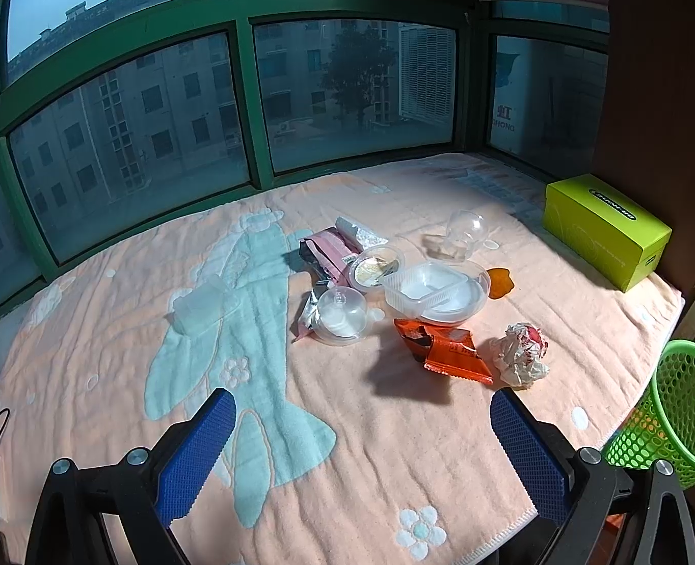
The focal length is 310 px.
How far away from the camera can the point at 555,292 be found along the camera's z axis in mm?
354

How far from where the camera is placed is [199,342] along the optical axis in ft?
1.128

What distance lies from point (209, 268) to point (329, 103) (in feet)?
1.596

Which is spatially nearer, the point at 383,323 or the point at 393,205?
the point at 383,323

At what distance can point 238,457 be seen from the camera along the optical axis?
0.233 m

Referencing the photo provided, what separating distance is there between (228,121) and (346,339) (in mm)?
556

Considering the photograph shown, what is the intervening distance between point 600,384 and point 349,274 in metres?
0.319

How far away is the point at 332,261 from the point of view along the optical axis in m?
0.402

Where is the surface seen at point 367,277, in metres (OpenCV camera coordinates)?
(0.024, -0.005, 0.368)

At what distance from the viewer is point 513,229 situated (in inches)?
19.04

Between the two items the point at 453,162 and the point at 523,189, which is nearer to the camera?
the point at 523,189

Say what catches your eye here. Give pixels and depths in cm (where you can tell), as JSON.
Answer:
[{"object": "lime green box", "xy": [608, 229], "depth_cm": 33.6}, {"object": "pink packet", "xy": [333, 249], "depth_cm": 41.2}, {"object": "orange wrapper", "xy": [445, 354], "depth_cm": 24.0}, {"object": "green mesh basket", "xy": [677, 415]}, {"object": "pink blanket", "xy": [361, 440], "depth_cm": 24.1}]

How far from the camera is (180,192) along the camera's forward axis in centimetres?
63.4

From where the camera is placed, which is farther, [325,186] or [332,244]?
[325,186]

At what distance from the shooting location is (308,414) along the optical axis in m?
0.265

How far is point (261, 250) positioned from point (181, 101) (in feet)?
1.320

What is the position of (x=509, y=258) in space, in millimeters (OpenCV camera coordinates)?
(238, -39, 420)

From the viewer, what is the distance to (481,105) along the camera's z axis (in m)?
0.773
